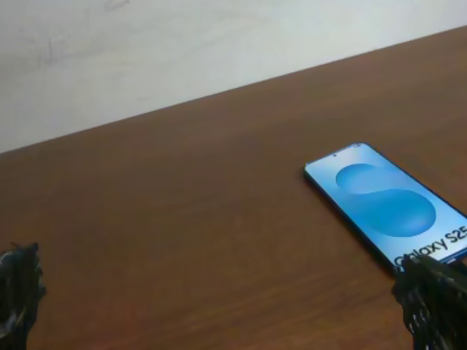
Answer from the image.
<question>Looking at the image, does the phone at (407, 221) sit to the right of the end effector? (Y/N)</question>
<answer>Y.</answer>
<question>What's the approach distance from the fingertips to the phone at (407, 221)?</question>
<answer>175 millimetres.</answer>
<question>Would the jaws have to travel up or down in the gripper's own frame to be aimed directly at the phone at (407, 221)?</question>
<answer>Down.</answer>
